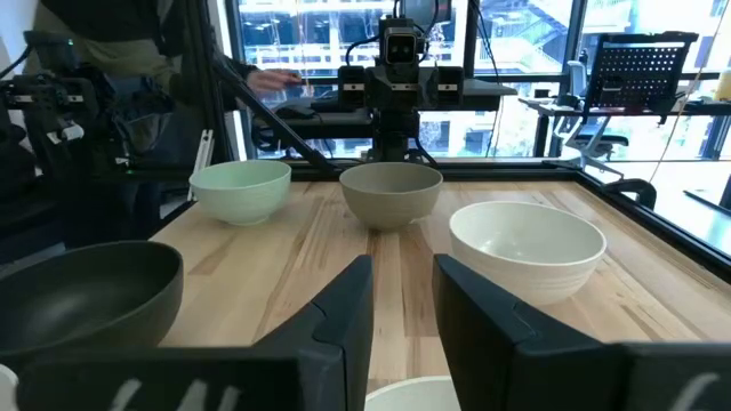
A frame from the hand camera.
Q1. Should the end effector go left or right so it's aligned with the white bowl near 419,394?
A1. Right.

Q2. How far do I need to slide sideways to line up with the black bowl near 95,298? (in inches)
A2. Left 10.7 in.

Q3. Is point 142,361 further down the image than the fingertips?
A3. Yes.

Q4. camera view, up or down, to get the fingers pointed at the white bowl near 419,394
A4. Down.

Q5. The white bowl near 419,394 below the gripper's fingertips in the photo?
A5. Yes.

